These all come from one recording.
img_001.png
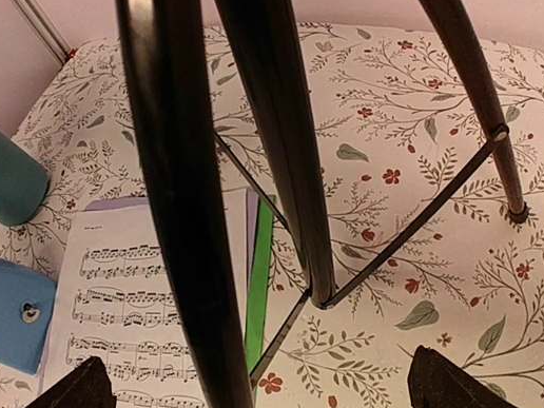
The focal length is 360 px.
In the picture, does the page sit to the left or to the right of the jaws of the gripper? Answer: Left
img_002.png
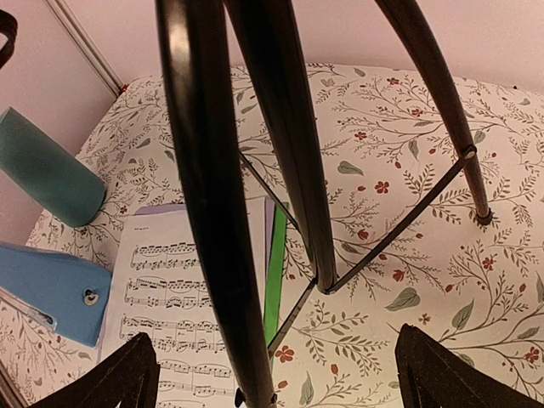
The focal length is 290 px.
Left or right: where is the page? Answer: Left
